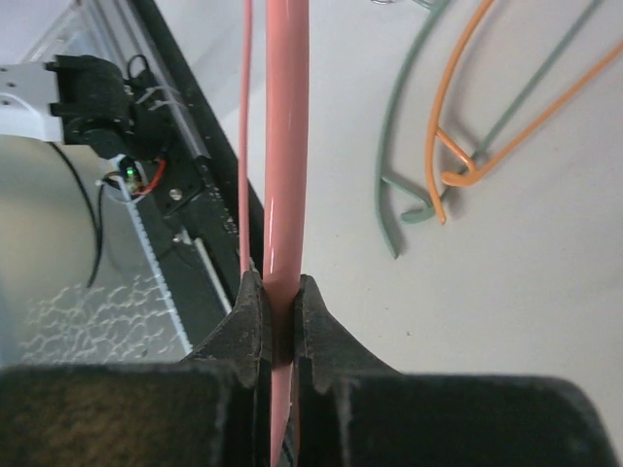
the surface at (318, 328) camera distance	9.4cm
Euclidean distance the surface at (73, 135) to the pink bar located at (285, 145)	39.4cm
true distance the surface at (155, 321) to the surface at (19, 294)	28.0cm
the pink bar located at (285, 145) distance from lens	10.2cm
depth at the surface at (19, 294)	61.6cm
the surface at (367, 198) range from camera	41.9cm
